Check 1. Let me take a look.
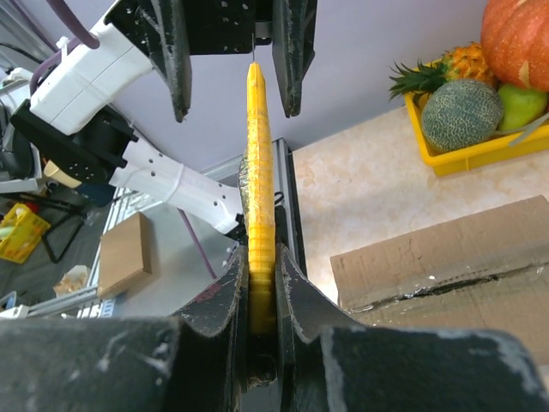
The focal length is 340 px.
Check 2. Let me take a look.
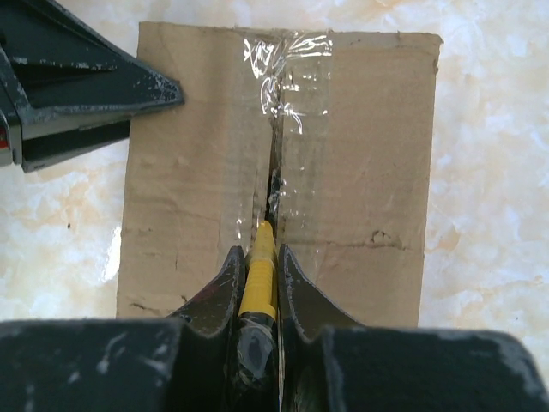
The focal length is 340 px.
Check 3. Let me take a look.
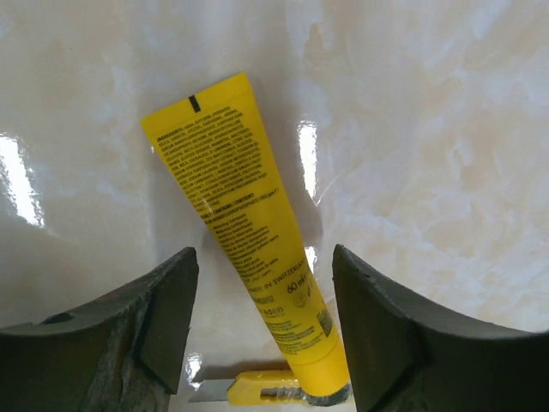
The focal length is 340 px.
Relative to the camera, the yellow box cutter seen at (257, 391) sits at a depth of 18.0 centimeters.
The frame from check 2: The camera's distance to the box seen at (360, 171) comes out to 17.8 centimeters.
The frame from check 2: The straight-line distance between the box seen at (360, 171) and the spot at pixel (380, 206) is 2.1 centimeters.
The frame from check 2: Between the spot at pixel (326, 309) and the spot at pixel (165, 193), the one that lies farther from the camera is the spot at pixel (165, 193).
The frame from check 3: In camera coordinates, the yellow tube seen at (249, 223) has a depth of 13.7 centimeters.
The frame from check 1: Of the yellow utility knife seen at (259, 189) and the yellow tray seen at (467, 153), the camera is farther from the yellow tray.
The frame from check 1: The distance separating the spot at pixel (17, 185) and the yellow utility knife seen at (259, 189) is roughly 68.0 centimeters.
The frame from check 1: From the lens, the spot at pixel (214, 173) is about 89.2 centimeters away.
